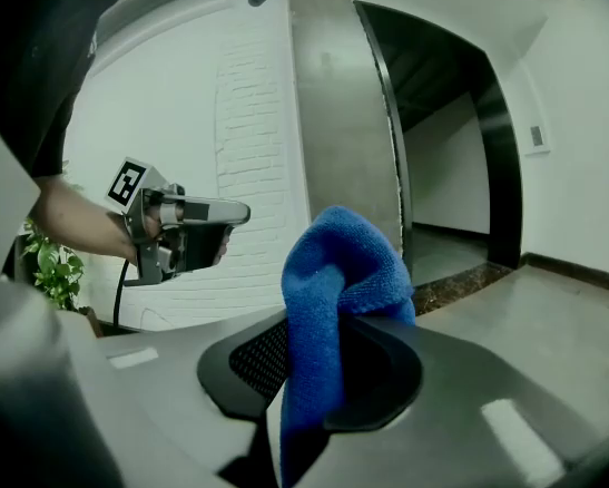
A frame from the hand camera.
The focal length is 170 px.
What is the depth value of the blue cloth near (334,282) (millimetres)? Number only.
96
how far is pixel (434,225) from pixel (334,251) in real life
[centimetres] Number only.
418.7
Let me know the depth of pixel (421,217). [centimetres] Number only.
351.5
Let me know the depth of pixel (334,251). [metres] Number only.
0.100
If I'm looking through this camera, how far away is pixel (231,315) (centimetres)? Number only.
97.5
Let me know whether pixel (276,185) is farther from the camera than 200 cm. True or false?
false
